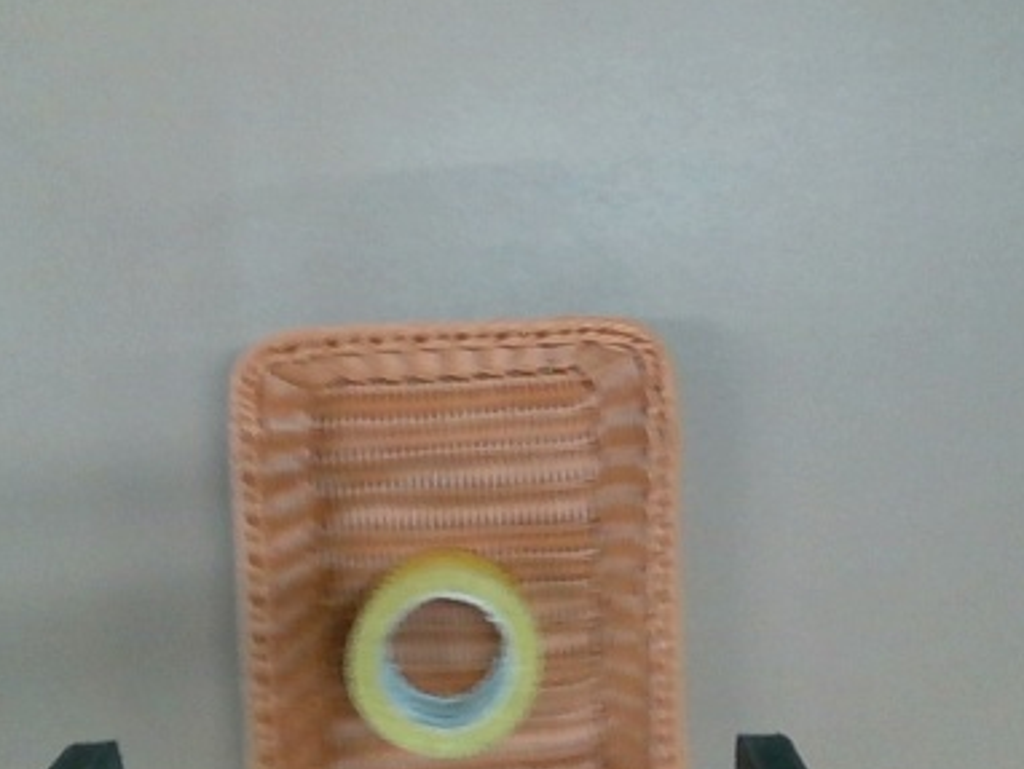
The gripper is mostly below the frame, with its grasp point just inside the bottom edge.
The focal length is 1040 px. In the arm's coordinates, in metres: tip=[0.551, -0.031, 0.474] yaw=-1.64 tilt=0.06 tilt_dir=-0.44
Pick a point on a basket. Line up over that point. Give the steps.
Basket: at (258, 620)
Going straight down, the gripper lands at: (459, 427)
Offset right in the image ≈ -0.114 m
Offset up in the image ≈ -0.102 m
Image right, in the arm's axes = (cos(yaw), sin(yaw)) = (cos(-1.64), sin(-1.64)) = (-0.069, -0.998)
Image up, in the arm's axes = (-sin(yaw), cos(yaw)) = (0.998, -0.069)
Move = offset right × image right + offset up × image up = -0.114 × (-0.069, -0.998) + (-0.102) × (0.998, -0.069) = (-0.094, 0.121) m
Target = tip + move = (0.551, -0.031) + (-0.094, 0.121) = (0.457, 0.090) m
Distance to move = √((-0.094)² + 0.121²) = 0.153 m
Lined up already (within 0.02 m)? 0.153 ≥ 0.02, so no
